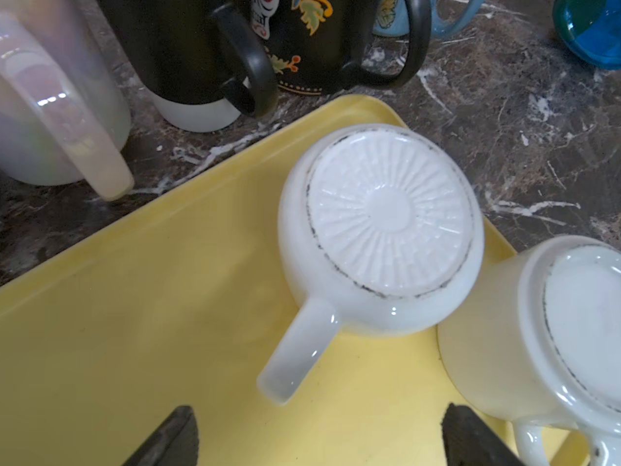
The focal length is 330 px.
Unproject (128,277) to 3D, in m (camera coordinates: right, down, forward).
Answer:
(-0.108, 0.025, 0.199)

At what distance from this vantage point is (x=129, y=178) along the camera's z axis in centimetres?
18.0

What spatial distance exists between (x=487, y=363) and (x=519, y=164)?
0.18m

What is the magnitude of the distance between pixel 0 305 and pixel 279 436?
6.50 inches

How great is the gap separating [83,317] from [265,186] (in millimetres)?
129

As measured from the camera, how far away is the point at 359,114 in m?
0.26

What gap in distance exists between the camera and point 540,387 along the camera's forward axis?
0.13 metres

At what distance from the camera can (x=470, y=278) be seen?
13.2cm

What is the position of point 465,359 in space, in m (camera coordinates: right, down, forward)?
(0.088, 0.067, 0.181)

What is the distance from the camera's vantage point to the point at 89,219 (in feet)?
0.70

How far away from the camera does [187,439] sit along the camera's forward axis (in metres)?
0.09

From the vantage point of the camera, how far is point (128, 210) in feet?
0.72

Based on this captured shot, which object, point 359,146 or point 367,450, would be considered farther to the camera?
point 367,450

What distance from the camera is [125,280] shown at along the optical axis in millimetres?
199

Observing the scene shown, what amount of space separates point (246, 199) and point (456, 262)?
0.470 feet

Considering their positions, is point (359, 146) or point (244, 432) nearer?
point (359, 146)

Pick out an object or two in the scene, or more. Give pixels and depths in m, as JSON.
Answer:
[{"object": "yellow tray", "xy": [59, 377], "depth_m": 0.177}]
